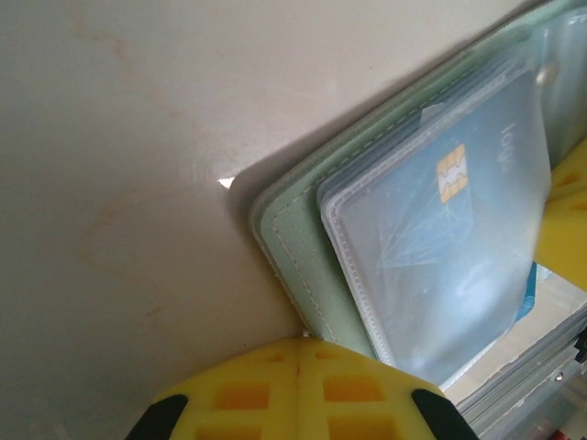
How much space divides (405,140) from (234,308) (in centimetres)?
4.7

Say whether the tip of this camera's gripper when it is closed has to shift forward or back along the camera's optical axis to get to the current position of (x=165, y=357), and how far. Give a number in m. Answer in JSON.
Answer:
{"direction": "back", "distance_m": 0.024}

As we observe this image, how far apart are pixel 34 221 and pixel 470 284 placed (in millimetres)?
99

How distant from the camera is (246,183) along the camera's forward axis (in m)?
0.061

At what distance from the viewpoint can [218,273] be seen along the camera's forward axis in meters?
0.067

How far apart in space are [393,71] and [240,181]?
0.115 ft

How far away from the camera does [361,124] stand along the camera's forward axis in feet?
0.222

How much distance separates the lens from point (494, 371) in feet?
0.677

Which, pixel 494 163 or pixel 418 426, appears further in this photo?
pixel 494 163

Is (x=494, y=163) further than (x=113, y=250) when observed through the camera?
Yes

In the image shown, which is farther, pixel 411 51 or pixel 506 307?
pixel 506 307

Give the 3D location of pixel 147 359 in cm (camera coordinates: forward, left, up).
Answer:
(6.8, 2.8, -2.7)

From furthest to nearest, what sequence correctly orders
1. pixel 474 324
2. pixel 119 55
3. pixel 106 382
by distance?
pixel 474 324 → pixel 106 382 → pixel 119 55

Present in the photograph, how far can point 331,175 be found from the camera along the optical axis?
0.065 metres

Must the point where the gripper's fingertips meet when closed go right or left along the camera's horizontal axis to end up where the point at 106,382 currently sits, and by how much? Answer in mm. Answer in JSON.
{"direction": "left", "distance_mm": 36}

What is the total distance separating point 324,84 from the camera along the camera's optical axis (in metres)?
0.060

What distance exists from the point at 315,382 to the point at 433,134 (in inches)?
2.05

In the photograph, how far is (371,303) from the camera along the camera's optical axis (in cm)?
8.0

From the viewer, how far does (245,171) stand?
0.060 m

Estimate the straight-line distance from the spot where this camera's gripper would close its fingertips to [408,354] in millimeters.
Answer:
30

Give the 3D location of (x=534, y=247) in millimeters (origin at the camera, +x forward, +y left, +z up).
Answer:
(108, -73, -8)

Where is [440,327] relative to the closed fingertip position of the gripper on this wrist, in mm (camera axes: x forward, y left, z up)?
(7, -39, 5)

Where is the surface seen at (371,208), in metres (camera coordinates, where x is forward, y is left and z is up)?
(0.068, -0.015, 0.002)

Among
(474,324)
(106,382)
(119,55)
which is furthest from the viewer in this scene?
(474,324)

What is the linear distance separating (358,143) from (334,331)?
0.044 meters

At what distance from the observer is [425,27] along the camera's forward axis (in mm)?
66

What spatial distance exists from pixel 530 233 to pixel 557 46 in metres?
0.050
